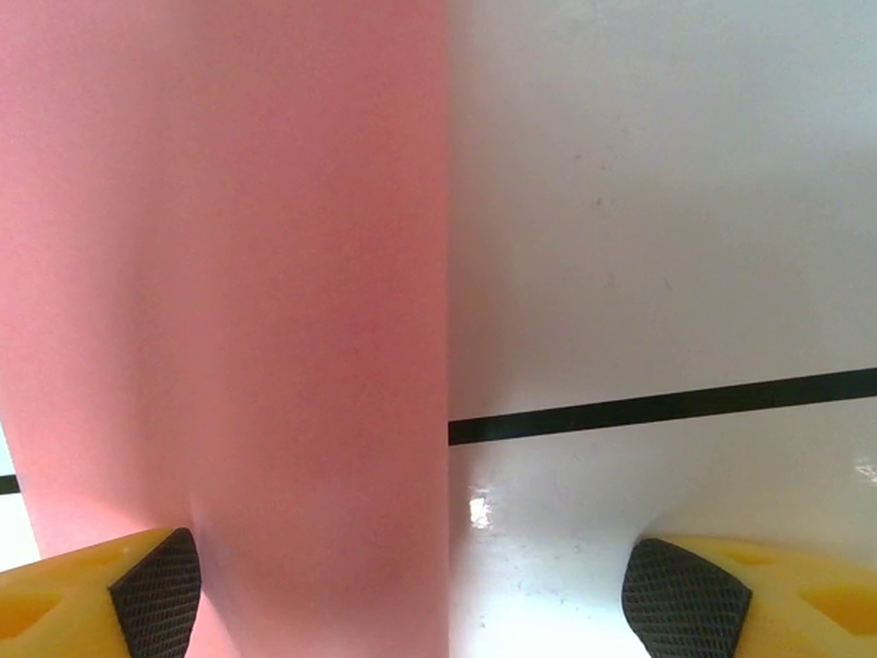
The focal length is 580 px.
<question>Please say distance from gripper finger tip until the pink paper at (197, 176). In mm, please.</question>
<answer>67 millimeters.</answer>
